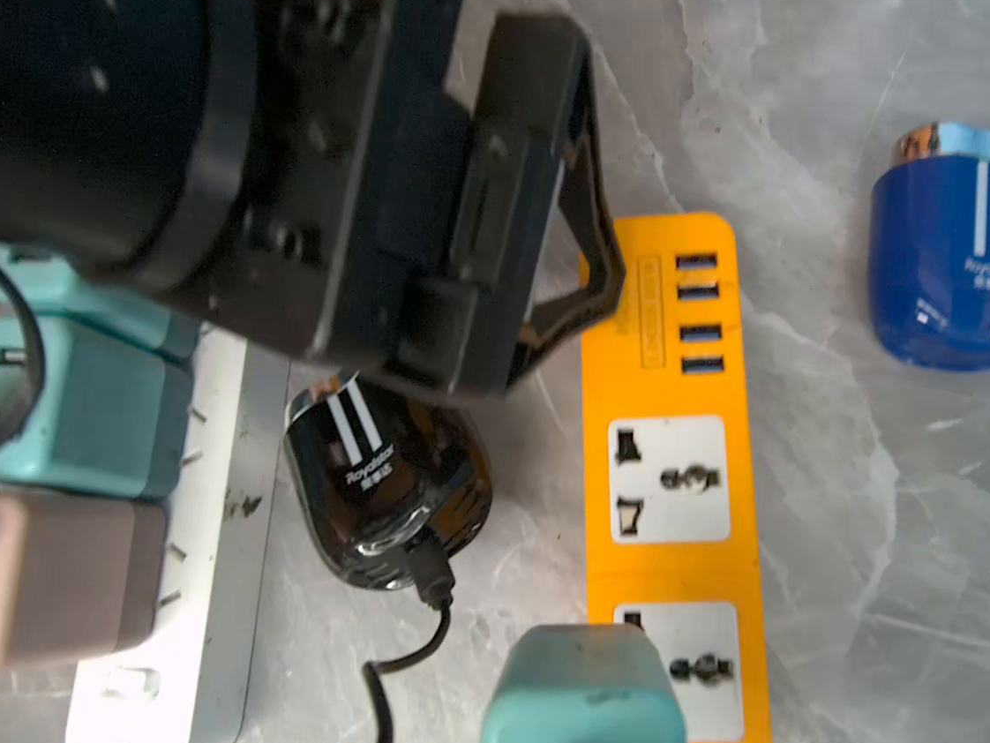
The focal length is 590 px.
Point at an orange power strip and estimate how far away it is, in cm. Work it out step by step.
Position in the image: (671, 486)
Edges: (586, 516), (754, 504)
Span in the image = √((754 - 586)² + (516 - 504)²) = 168 px
Actual span ≈ 4.8 cm
Distance from the camera = focal length · actual span / span in the image = 590 · 4.8 / 168 = 16.9 cm
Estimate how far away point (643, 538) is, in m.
0.170
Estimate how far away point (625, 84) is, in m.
0.231
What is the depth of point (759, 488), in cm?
20.0
